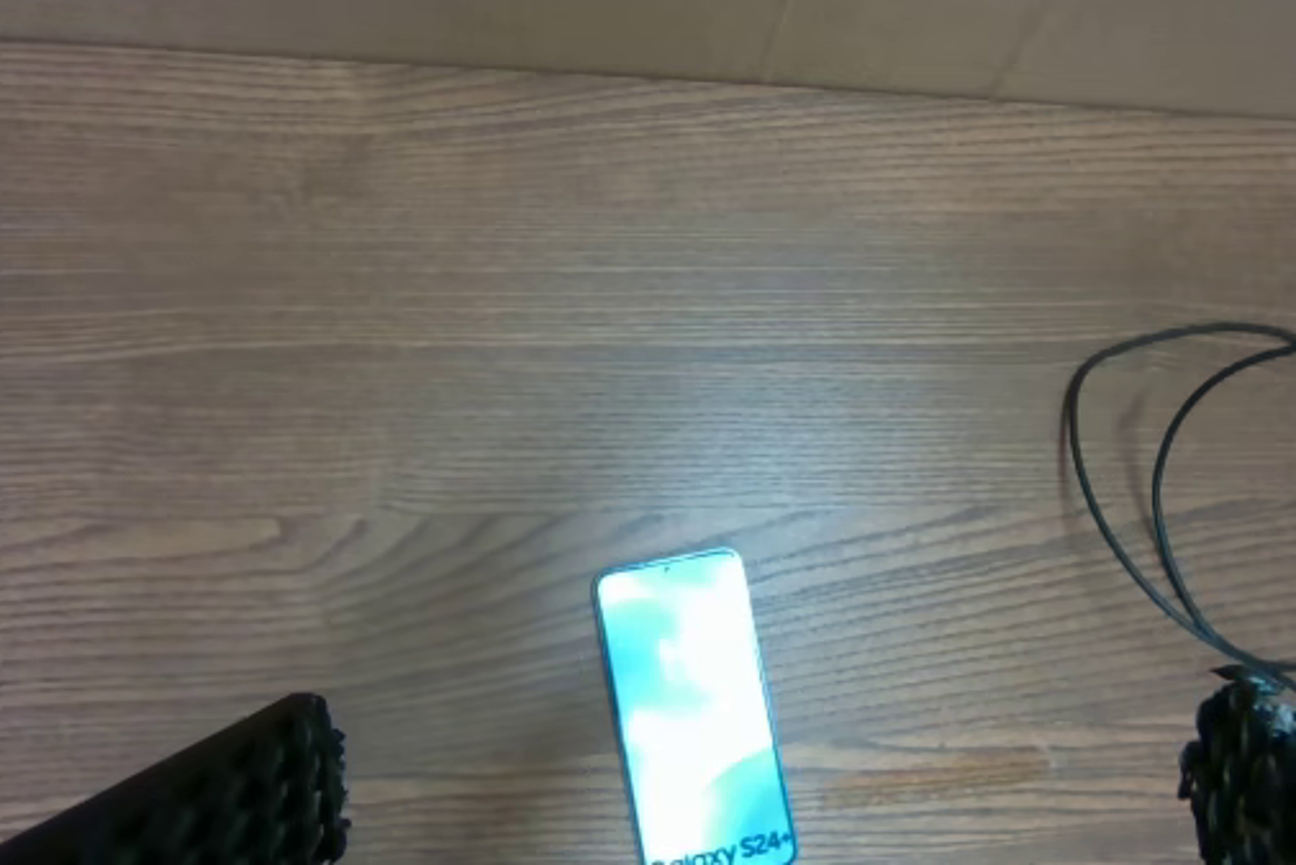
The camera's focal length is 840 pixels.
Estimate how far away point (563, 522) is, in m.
0.430
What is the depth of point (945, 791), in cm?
43.4
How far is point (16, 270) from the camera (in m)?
0.411
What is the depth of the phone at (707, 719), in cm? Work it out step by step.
Physical span ≈ 7.5 cm
Opposite edges: (619, 737), (767, 708)
Apparent span = √((767 − 619)² + (737 − 708)²) = 151 px
Depth = focal length × physical span / apparent span = 840 × 7.5 / 151 = 41.7 cm
